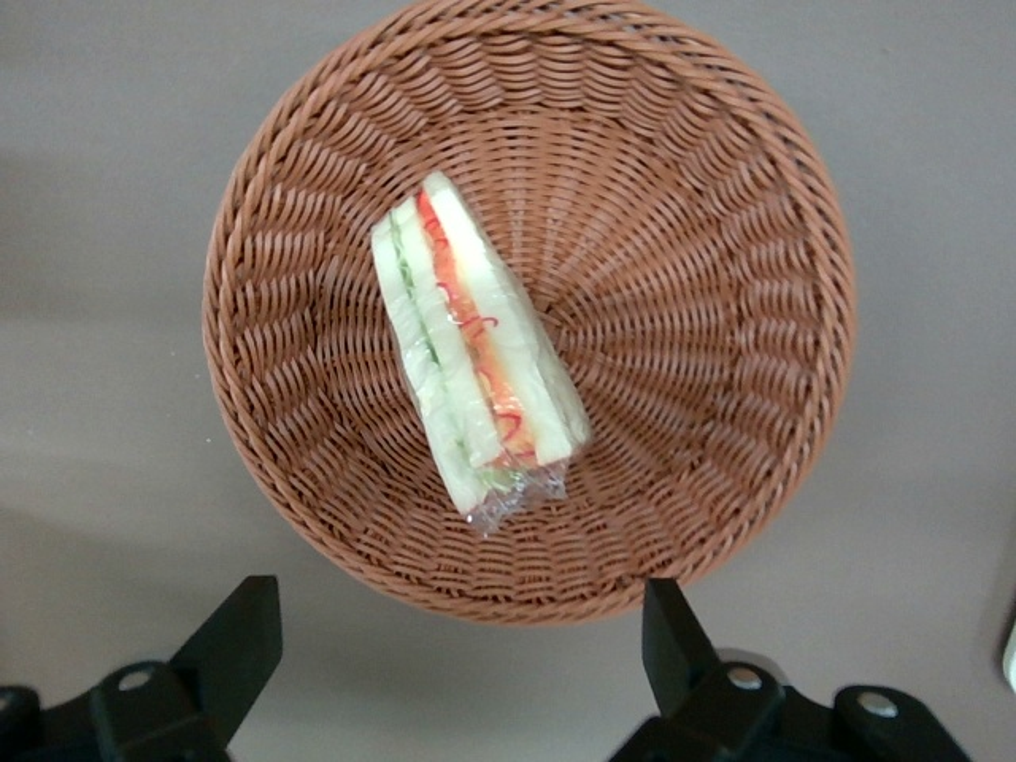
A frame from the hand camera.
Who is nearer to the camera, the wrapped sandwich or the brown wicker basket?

the wrapped sandwich

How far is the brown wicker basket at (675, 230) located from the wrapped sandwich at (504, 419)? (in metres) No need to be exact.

0.14 m

